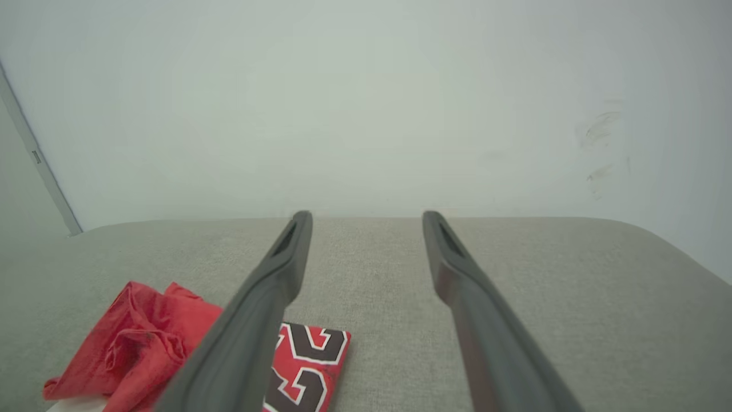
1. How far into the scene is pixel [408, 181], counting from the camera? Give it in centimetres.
~64.3 cm
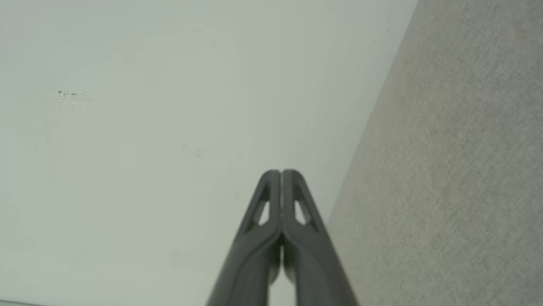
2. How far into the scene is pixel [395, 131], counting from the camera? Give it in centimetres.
~33.3 cm
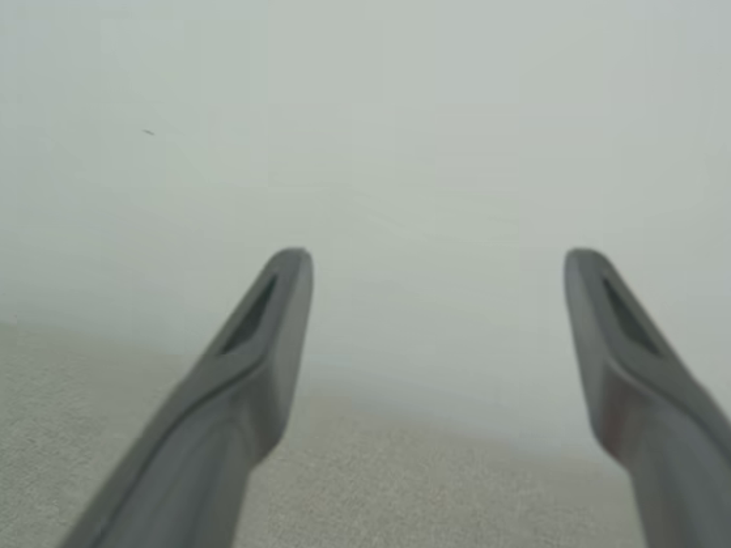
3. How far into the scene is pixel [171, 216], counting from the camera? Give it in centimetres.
~71.2 cm
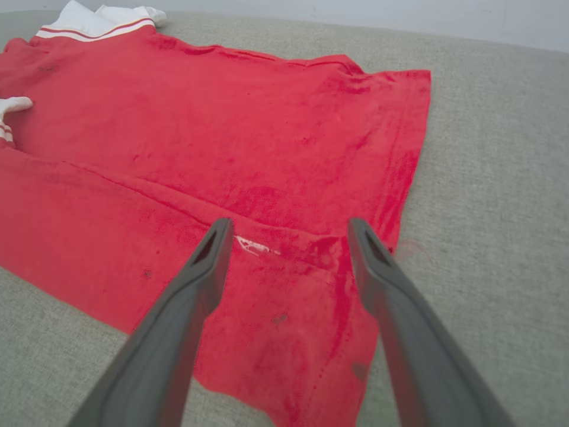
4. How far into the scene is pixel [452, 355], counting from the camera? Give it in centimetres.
~6.0 cm
